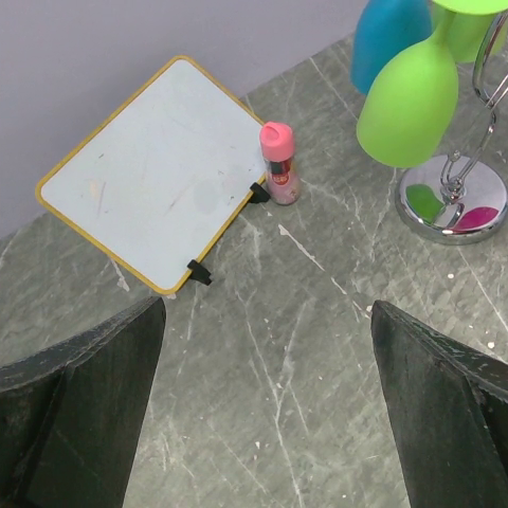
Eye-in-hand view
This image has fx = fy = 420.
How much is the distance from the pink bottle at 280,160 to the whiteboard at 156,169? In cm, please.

Roughly 16.9 cm.

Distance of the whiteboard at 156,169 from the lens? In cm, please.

I'd say 55.6 cm.

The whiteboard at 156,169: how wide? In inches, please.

8.3 in

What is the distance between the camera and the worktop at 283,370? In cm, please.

Roughly 48.8 cm from the viewpoint.

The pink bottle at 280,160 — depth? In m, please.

Depth: 0.527 m.

